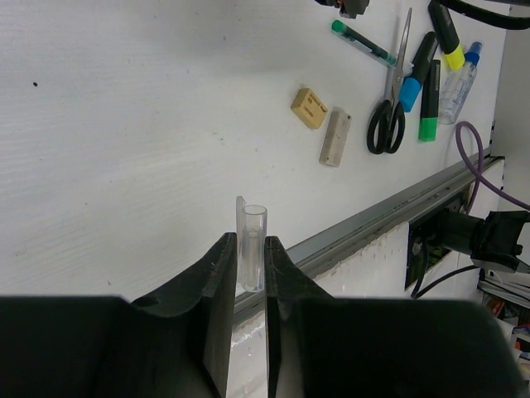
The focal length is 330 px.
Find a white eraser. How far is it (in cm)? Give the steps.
Position in the image: (339, 120)
Endpoints: (329, 165), (343, 110)
Size in pixels = √((343 − 329)² + (165 − 110)²) = 57 px
Real size ≈ 5.5 cm
Depth = focal length × real size / size in pixels = 330 × 5.5 / 57 = 31.8 cm
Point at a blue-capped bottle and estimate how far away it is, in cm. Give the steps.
Position in the image: (457, 87)
Endpoints: (448, 77), (470, 87)
Size in pixels = √((470 − 448)² + (87 − 77)²) = 24 px
Real size ≈ 3.2 cm
Depth = focal length × real size / size in pixels = 330 × 3.2 / 24 = 44.0 cm
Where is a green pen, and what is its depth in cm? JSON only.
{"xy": [356, 39], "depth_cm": 31.1}
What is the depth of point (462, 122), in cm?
52.1
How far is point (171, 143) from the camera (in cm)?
22.7
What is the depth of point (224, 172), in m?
0.260
